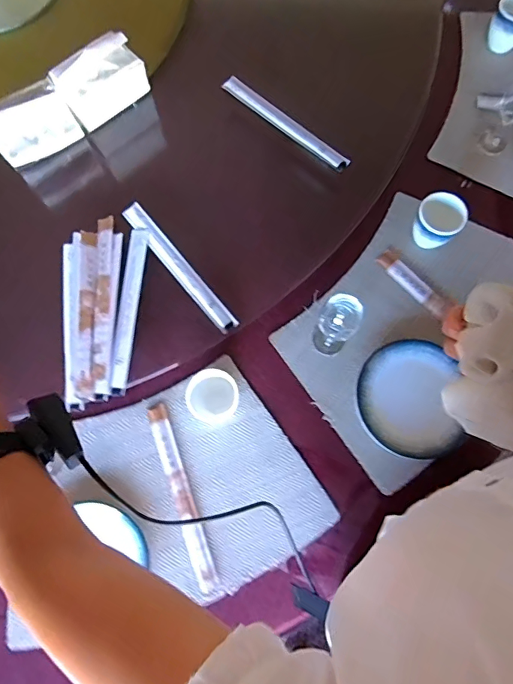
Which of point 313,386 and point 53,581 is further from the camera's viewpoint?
point 313,386

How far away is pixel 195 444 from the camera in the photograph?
680 mm

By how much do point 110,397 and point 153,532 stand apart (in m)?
0.203

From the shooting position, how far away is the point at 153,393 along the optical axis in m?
0.701

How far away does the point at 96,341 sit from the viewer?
678 mm

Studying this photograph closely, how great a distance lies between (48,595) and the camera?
285 millimetres

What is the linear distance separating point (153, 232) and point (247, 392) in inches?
11.86

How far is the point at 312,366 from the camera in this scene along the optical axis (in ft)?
2.319

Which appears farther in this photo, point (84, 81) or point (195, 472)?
point (84, 81)

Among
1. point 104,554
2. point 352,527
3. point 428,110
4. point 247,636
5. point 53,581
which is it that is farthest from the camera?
point 428,110

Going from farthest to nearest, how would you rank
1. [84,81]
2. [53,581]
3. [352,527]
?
1. [84,81]
2. [352,527]
3. [53,581]

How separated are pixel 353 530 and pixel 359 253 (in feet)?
1.478

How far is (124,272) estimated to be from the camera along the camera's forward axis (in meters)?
0.715

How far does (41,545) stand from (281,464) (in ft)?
1.345

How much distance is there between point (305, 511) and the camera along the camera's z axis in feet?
2.148

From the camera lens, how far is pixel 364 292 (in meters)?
0.737

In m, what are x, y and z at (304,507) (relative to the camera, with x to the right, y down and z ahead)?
(0.070, 0.242, 0.656)

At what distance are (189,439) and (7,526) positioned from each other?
0.373 meters

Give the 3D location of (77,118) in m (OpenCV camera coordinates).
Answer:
(-0.305, -0.381, 0.764)

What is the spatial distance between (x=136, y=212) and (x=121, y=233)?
4.6 cm

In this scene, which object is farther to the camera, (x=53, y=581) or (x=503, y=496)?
(x=503, y=496)

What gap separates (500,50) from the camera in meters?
0.854

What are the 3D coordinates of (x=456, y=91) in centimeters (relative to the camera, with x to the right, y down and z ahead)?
(37.2, -46.5, 83.3)
